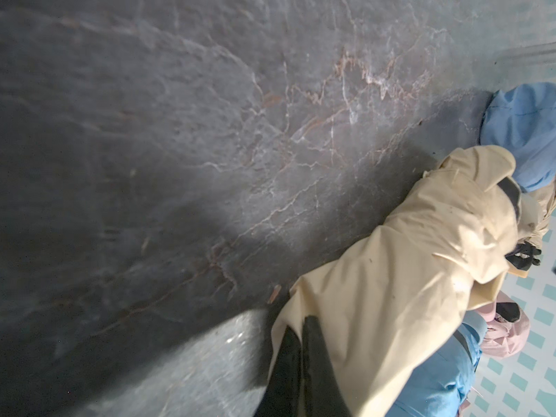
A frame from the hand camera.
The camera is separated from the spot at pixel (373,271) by 0.106 m.
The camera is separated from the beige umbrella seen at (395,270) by 0.103 m.
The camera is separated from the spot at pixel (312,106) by 0.090 m.
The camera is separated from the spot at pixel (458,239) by 0.109 m.
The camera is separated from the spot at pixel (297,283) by 0.111 m.
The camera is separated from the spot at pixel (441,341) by 0.096 m.
